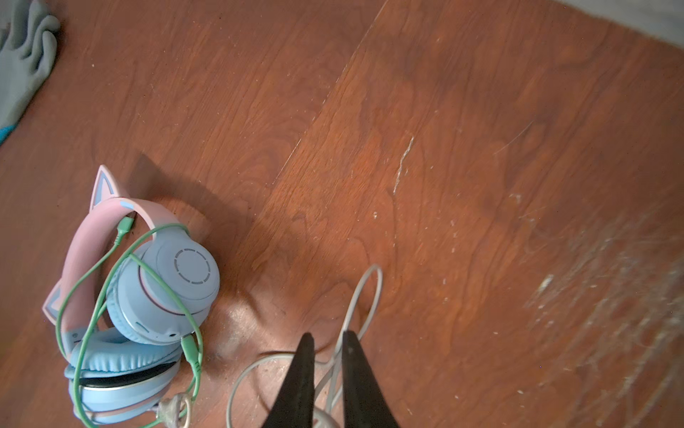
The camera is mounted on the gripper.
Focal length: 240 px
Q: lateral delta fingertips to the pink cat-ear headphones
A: My estimate is 125 millimetres left.
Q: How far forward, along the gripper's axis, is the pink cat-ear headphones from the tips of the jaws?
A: That'd be 78 millimetres.
